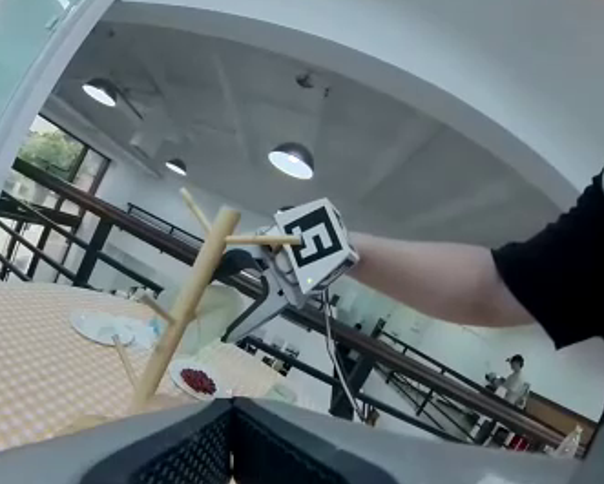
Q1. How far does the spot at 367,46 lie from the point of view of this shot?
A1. That's 121.7 cm.

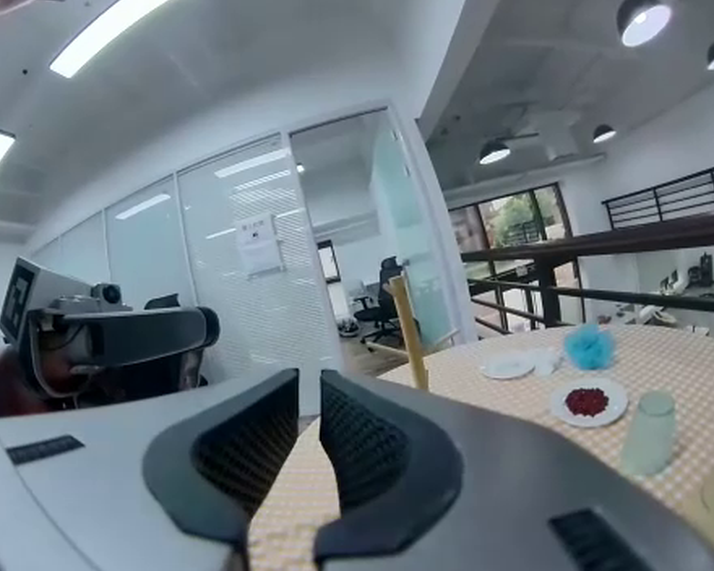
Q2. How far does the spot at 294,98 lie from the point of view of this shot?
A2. That's 169.1 cm.

